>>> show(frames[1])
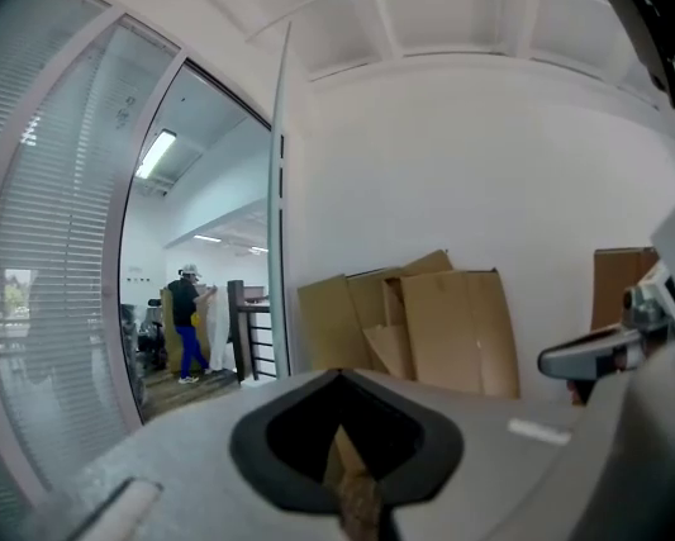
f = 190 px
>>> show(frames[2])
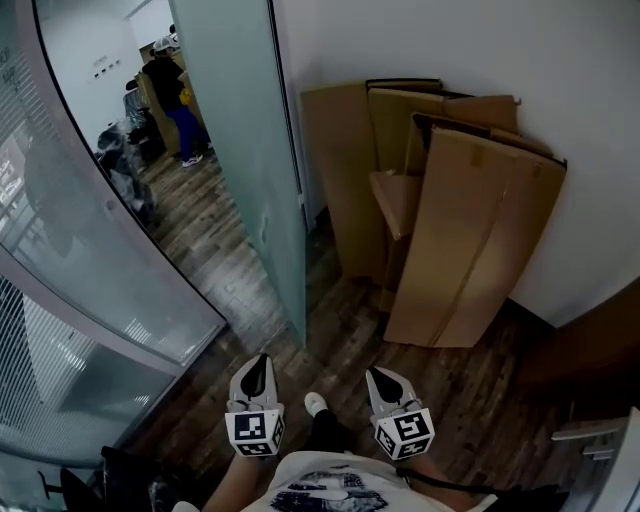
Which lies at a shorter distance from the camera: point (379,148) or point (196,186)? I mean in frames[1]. point (379,148)
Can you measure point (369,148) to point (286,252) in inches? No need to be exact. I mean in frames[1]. 37 in
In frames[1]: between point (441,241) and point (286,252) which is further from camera point (286,252)
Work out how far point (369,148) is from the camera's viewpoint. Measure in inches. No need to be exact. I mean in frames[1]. 48 in
